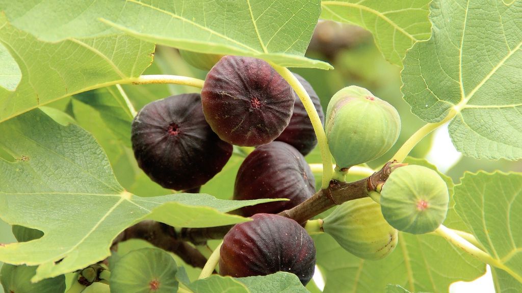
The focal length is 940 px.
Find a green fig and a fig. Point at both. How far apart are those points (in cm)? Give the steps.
Green fig: pixel (360, 126), depth ~ 43.5 cm
Fig: pixel (178, 143), depth ~ 49.8 cm
Offset in the image plane ~ 9.0 cm
Depth offset = 49.8 - 43.5 = 6.3 cm
Total distance = sqrt(offset in the image plane**2 + depth offset**2) = sqrt(9.0**2 + 6.3**2) = 11.0 cm
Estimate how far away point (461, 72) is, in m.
0.466
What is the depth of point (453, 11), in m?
0.459
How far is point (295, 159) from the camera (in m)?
0.512
